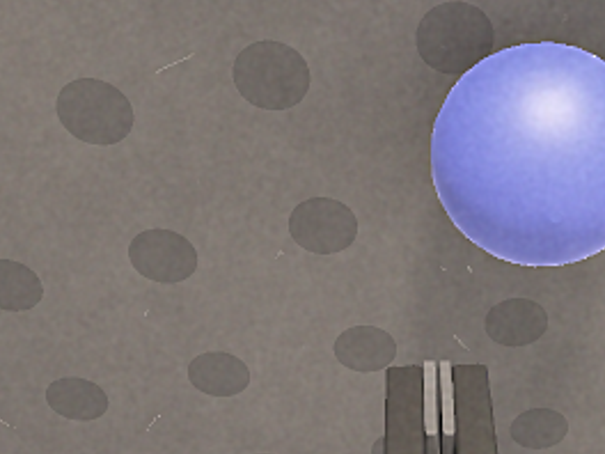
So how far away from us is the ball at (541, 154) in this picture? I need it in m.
About 0.179 m.
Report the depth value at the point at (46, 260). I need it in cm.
The camera is 28.1 cm from the point at (46, 260).
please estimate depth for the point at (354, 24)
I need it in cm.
That's 22.2 cm.
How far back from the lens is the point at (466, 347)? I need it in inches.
About 11.2 in from the camera.
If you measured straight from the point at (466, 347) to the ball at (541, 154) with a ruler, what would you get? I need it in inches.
4.7 in
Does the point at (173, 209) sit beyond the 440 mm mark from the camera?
Nope
